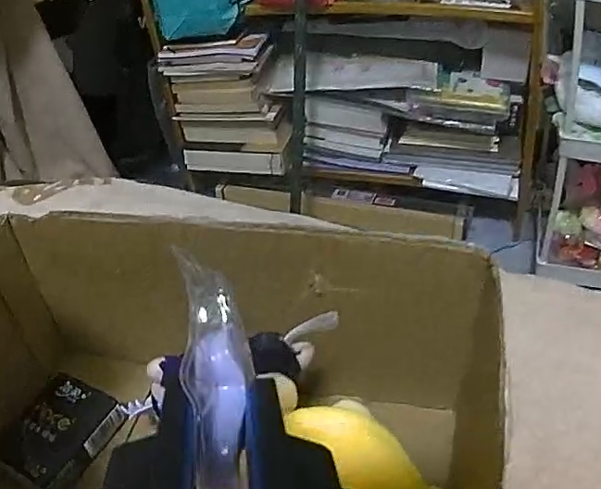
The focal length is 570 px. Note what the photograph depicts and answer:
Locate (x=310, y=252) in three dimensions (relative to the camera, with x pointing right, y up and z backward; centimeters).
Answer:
(0.4, -0.3, -24.8)

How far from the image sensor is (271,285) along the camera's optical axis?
10.40 inches

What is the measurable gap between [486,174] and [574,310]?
2.250 feet

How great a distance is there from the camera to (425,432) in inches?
11.13

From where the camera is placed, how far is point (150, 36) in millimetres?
1069

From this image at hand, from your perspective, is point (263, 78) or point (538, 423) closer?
point (538, 423)

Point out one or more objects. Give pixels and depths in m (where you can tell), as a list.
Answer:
- dark purple plush (278, 354): 0.215 m
- dark small carton (65, 423): 0.266 m
- yellow plush (361, 451): 0.190 m
- box (486, 377)
- cluttered wooden shelf (532, 6): 0.795 m
- purple soft toy (218, 377): 0.122 m

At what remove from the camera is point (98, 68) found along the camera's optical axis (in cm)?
109.6

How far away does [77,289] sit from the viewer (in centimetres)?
29.8

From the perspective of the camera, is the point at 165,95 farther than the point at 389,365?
Yes

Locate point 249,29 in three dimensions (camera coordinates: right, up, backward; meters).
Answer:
(-0.084, 0.386, -0.973)

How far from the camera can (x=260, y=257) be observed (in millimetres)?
256

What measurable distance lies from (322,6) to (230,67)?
20.4 cm

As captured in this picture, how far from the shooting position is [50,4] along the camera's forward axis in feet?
3.142

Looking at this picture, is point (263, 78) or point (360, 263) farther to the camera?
point (263, 78)

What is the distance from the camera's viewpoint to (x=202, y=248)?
26.0 cm

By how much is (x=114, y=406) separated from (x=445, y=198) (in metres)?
0.889

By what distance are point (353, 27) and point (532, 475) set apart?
848 millimetres
